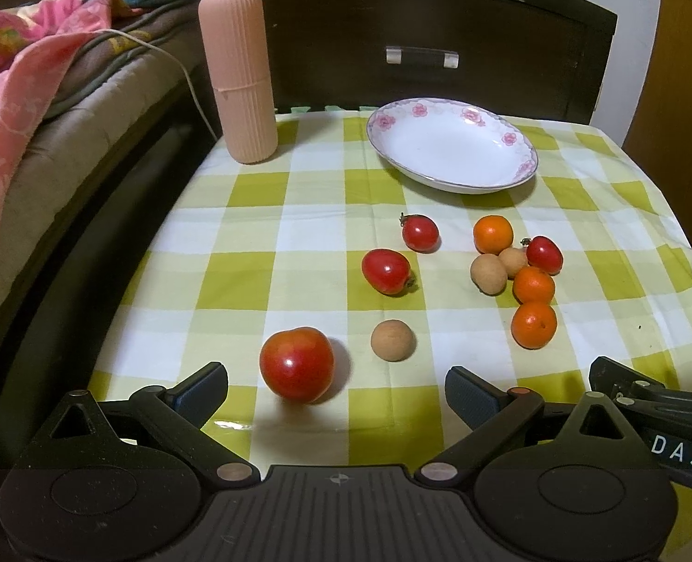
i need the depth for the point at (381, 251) Looks like 242 millimetres.
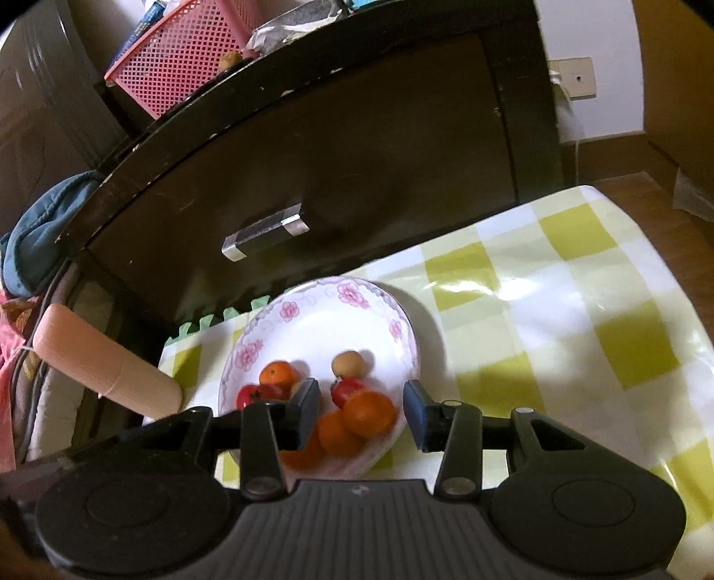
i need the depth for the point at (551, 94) Looks like 183 millimetres.
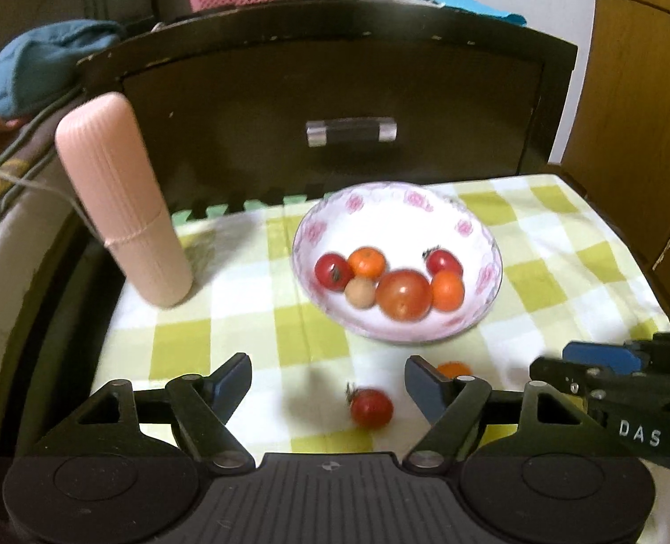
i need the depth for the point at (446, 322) Looks like 248 millimetres.
